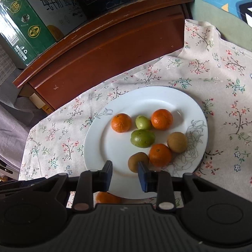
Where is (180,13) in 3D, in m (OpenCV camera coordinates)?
(0.124, -0.256, 0.235)

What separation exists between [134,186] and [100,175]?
3.58 inches

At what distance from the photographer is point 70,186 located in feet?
0.285

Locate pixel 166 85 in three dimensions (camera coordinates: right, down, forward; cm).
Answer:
(7.8, -8.0, 26.5)

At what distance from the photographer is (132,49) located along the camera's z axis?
304mm

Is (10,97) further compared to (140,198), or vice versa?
(10,97)

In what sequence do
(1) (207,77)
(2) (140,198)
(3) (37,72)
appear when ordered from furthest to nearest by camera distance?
1. (3) (37,72)
2. (1) (207,77)
3. (2) (140,198)

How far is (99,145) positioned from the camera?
245 mm

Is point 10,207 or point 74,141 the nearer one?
point 10,207

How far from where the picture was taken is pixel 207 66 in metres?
0.259

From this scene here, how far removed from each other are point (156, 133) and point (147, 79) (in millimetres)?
151

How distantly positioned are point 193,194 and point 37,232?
0.072 m

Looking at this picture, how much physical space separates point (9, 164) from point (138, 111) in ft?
2.572

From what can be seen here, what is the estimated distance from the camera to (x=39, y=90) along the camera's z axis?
1.120 ft

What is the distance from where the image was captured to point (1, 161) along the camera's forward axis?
599mm

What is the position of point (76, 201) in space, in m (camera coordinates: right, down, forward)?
(-0.023, 0.036, 0.059)

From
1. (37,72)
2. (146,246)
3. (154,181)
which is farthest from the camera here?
(37,72)

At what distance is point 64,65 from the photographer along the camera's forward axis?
0.305 m

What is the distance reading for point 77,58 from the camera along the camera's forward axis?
29.9cm

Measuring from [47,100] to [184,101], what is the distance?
365 millimetres

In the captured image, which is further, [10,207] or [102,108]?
[102,108]

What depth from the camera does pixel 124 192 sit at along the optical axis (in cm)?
17.3

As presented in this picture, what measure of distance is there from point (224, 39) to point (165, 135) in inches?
8.56
